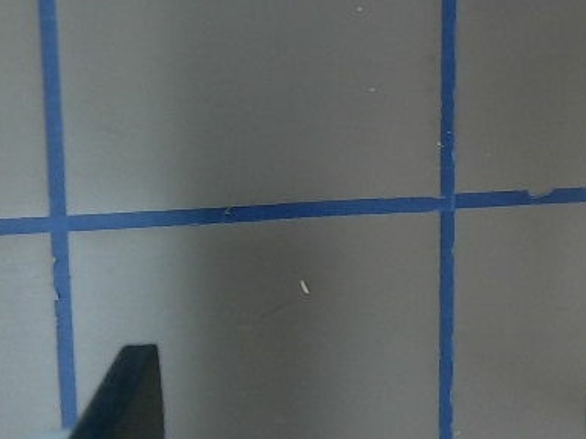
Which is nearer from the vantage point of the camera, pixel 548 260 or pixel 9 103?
pixel 9 103

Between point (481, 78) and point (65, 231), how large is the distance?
270 mm

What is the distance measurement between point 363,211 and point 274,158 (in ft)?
0.213

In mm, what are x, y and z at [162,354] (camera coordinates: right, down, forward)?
(-80, 83, 450)

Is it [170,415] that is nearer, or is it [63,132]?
[63,132]

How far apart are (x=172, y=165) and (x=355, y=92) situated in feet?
0.393

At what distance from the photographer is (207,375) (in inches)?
17.91

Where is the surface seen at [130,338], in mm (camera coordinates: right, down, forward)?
(-99, 73, 447)

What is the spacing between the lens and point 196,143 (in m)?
0.432

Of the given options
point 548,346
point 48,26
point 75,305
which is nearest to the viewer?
point 48,26

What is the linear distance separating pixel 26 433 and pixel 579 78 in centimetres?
40.8

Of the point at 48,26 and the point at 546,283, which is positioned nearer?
the point at 48,26

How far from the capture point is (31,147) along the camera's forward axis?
0.424 metres

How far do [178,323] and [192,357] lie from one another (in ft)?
0.076

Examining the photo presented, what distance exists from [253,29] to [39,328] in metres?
0.221

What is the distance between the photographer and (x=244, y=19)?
422mm

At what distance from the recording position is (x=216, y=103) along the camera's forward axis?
1.407ft

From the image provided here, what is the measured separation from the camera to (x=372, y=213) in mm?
447

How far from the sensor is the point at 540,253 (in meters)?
0.460

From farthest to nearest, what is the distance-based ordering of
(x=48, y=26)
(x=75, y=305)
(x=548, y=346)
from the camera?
(x=548, y=346) > (x=75, y=305) > (x=48, y=26)

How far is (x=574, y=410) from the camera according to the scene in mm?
480

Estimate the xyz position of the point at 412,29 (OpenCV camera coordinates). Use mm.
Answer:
(73, -116, 431)

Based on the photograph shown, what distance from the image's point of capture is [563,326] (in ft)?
1.539
